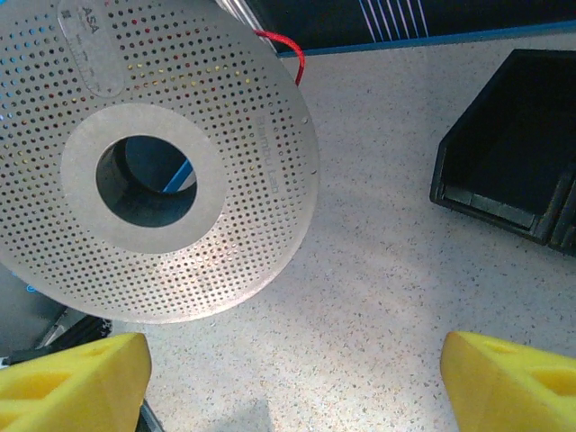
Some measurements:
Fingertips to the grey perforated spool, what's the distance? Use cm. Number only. 15.9
